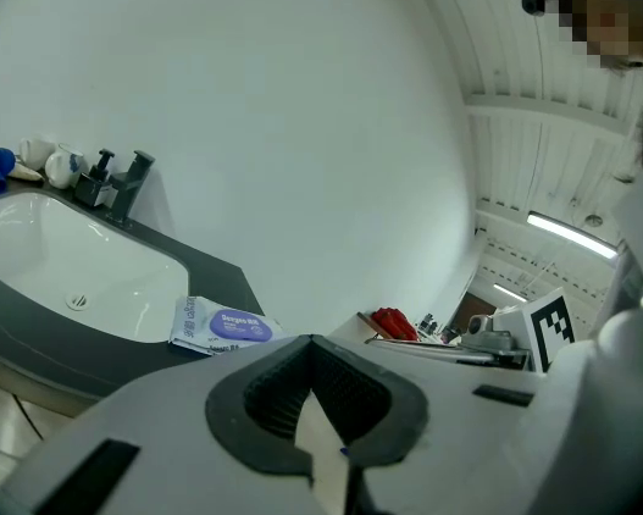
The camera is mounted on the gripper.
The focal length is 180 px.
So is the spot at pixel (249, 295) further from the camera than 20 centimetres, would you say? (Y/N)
Y
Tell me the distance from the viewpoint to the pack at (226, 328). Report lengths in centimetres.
25.5
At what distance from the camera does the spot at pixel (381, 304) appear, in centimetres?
142.4
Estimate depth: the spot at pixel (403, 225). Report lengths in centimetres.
112.8
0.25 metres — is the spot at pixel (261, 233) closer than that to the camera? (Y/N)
N
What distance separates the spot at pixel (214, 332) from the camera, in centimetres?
23.9
